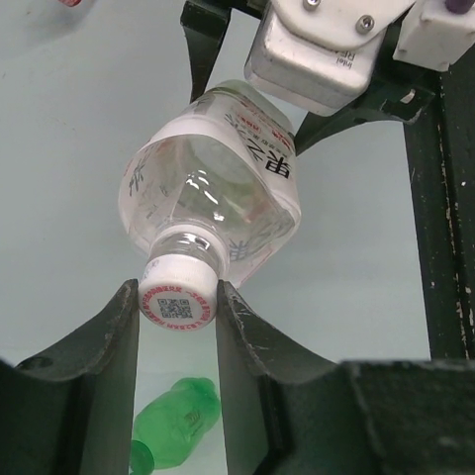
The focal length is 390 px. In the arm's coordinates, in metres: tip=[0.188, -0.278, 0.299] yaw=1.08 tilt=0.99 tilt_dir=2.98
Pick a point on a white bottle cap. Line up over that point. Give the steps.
White bottle cap: at (177, 286)
Going straight down, the gripper lands at: (179, 286)
Error right in the image ≈ 0.005 m
Error up in the image ≈ 0.001 m
Image right, in the arm's axes = (cos(yaw), sin(yaw)) = (cos(1.08), sin(1.08)) = (0.471, 0.882)
Image up, in the arm's axes = (-sin(yaw), cos(yaw)) = (-0.882, 0.471)
Move = error right × image right + error up × image up = 0.005 × (0.471, 0.882) + 0.001 × (-0.882, 0.471) = (0.001, 0.005) m
Goal = tip + move = (0.188, -0.278) + (0.001, 0.005) = (0.189, -0.273) m
Distance to move = √(0.001² + 0.005²) = 0.005 m
Lined up to begin with (within 0.02 m)? 0.005 < 0.02, so yes
